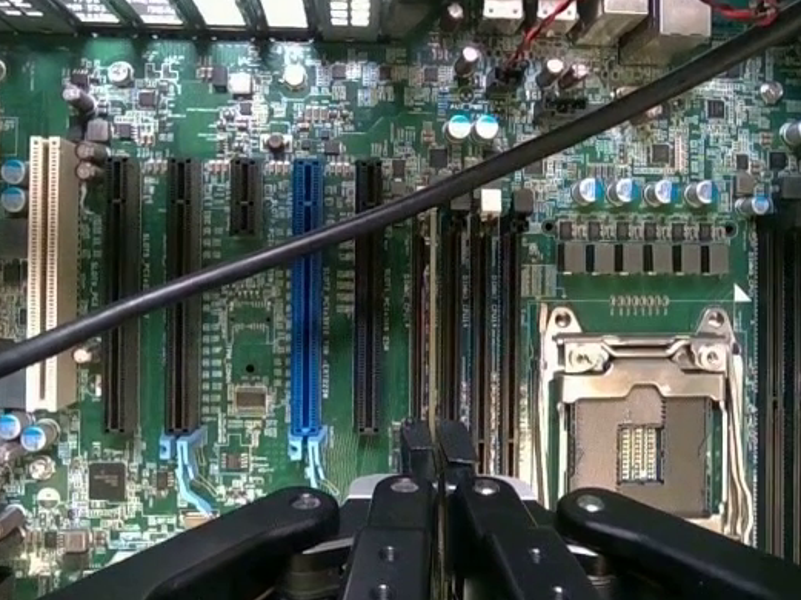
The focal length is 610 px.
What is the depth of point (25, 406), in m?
0.20
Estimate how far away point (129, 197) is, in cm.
19.8
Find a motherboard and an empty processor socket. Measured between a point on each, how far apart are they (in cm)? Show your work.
Motherboard: pixel (251, 90), depth ≈ 20.5 cm
Empty processor socket: pixel (643, 428), depth ≈ 21.0 cm
Gap across the image ≈ 17.9 cm
Depth gap = 21.0 − 20.5 = 0.5 cm
Total distance = √(gap across the image² + depth gap²) = √(17.9² + 0.5²) = 17.9 cm
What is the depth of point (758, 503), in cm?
21.4
